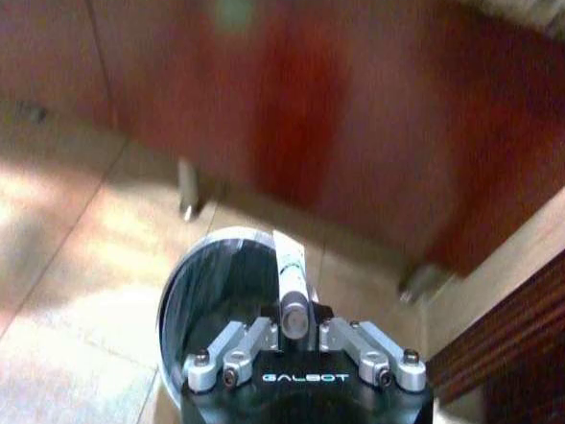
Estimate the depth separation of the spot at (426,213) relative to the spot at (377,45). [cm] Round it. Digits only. 14
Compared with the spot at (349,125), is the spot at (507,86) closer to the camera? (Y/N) Y
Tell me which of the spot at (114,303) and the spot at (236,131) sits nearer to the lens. spot at (236,131)
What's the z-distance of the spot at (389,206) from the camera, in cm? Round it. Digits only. 57
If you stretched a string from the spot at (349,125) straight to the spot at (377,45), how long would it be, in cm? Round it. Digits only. 10
